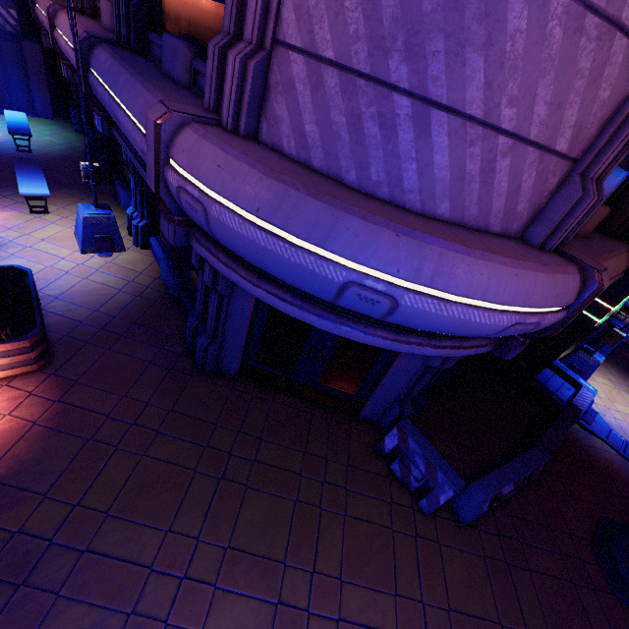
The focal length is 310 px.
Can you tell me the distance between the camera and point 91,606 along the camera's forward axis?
12.4ft

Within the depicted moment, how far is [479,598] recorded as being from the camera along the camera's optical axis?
5078 millimetres

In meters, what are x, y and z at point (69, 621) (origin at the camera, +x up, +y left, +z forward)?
(-3.55, 2.83, 3.63)

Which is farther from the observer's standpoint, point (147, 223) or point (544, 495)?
point (147, 223)

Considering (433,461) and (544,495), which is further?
(544,495)

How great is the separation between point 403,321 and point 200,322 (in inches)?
178

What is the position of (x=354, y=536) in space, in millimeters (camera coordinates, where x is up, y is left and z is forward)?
(-3675, -660, 5215)

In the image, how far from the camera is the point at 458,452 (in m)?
7.18

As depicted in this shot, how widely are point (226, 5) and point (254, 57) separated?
0.89m

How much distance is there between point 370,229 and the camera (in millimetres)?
3105

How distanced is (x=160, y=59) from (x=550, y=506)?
40.2ft

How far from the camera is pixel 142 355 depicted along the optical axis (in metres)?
6.61

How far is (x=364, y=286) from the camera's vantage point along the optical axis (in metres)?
3.29

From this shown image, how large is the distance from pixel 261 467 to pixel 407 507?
9.23ft

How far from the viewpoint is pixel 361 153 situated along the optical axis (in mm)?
3469

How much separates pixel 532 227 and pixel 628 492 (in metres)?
8.31

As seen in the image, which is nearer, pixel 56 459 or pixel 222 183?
pixel 222 183

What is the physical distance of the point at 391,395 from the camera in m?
6.46

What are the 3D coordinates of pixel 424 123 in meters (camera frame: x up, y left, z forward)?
(1.93, -1.11, 3.18)

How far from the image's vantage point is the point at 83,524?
4.31m

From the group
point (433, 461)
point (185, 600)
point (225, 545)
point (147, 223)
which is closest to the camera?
point (185, 600)

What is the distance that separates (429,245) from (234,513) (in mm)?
4862

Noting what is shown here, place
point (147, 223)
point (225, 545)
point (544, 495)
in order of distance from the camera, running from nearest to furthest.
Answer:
point (225, 545) → point (544, 495) → point (147, 223)
